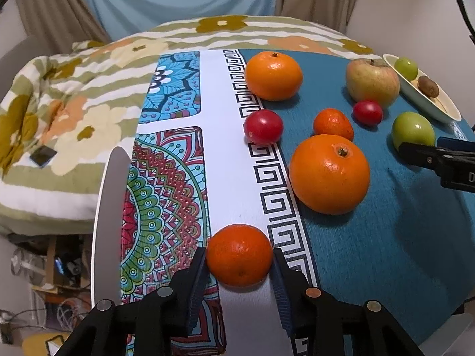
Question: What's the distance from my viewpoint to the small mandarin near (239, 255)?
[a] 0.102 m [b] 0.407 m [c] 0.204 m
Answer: [a]

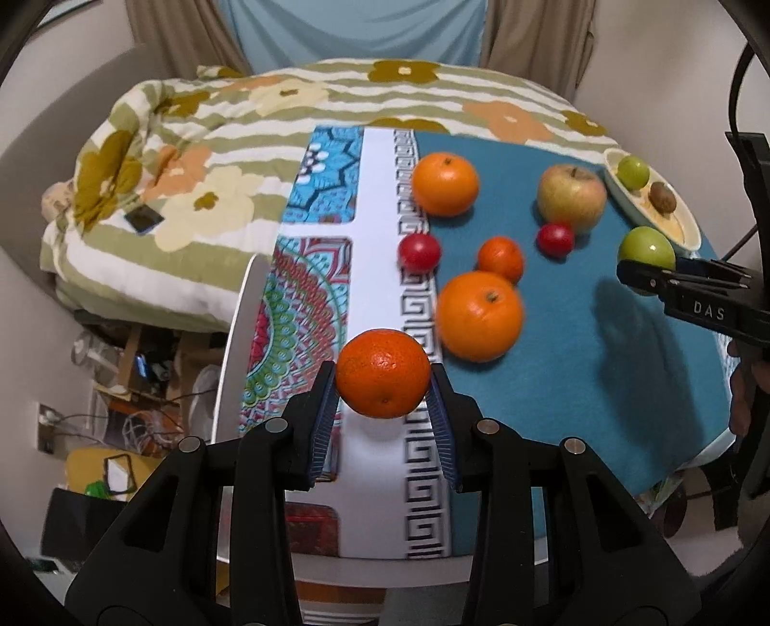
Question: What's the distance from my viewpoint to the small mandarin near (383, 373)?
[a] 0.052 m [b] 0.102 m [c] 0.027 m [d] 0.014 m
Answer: [b]

